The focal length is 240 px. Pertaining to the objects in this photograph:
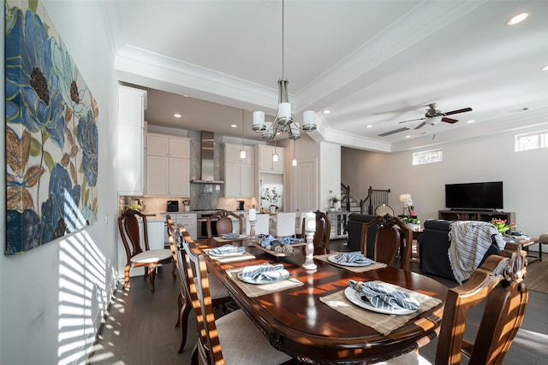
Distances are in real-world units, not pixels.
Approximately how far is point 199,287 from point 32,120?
949mm

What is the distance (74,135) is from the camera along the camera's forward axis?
1.46m

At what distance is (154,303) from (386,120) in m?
5.74

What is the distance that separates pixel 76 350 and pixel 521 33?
4789 millimetres

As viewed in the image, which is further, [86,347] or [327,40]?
[327,40]

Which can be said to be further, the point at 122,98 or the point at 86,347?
the point at 122,98

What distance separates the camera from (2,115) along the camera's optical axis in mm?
801

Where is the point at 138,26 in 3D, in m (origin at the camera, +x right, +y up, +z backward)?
(-1.46, 1.67, -2.62)

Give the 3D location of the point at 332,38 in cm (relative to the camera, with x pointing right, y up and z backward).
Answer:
(67, 165, -279)

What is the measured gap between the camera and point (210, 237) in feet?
9.41

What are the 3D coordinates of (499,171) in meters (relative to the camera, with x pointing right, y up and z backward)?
(5.65, 0.28, -6.11)

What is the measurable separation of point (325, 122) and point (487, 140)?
4.34 m

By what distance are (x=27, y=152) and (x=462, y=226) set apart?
442 cm

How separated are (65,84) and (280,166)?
21.5 feet

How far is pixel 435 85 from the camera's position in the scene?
3.87 m

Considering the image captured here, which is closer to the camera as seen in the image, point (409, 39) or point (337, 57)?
point (409, 39)

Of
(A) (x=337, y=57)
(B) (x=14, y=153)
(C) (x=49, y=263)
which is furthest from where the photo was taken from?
(A) (x=337, y=57)

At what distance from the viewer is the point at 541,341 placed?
2.08 m

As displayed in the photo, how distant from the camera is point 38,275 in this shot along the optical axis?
3.48 feet

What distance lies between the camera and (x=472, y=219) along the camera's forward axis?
6.26 metres

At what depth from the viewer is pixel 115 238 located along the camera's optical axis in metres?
3.24

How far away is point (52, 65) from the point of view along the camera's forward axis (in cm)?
114

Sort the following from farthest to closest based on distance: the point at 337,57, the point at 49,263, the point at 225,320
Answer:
the point at 337,57
the point at 225,320
the point at 49,263
